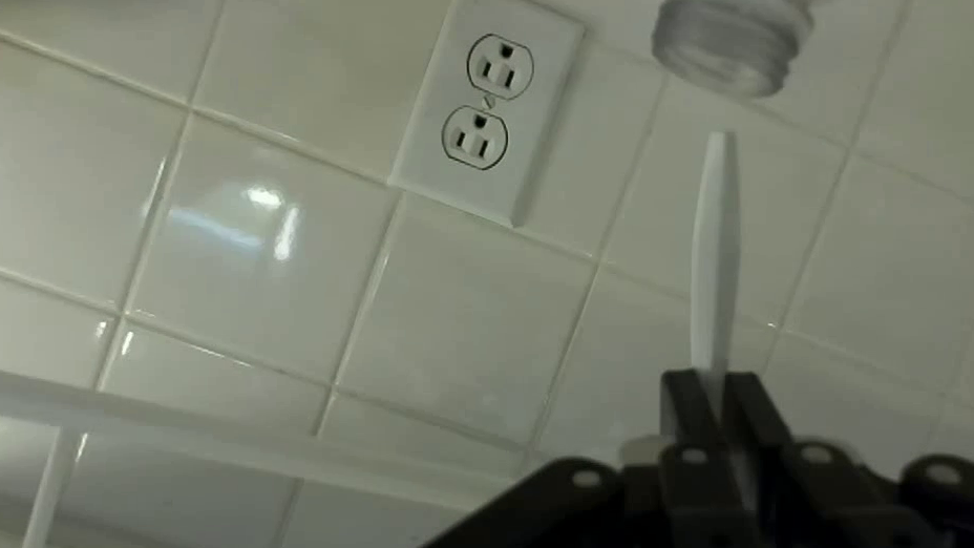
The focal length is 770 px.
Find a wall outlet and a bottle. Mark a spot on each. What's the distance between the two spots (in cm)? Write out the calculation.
Wall outlet: pixel (506, 45), depth ≈ 39.7 cm
Bottle: pixel (758, 32), depth ≈ 13.0 cm
Offset in the image plane ≈ 11.6 cm
Depth offset = 39.7 - 13.0 = 26.7 cm
Total distance = √(offset in the image plane² + depth offset²) = √(11.6² + 26.7²) = 29.1 cm
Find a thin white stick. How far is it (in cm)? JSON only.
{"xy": [58, 467], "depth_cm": 39.9}
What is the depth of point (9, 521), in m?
0.399
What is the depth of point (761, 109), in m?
0.421
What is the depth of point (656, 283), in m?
0.425
